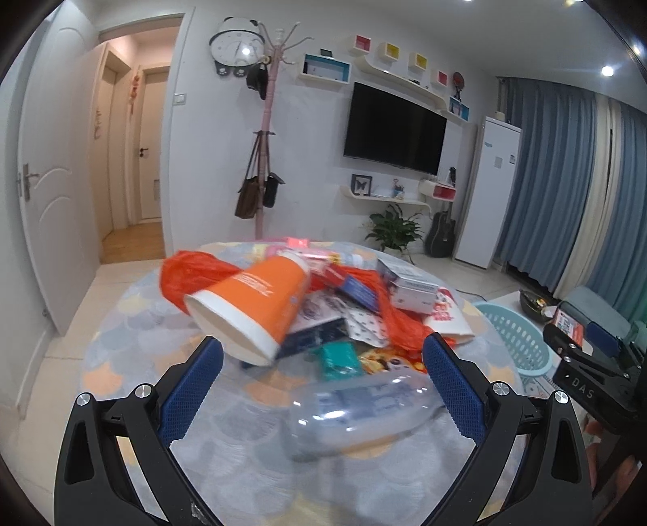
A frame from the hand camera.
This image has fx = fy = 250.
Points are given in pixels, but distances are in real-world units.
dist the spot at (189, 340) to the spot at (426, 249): 272 cm
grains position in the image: grains not visible
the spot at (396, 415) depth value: 16 cm
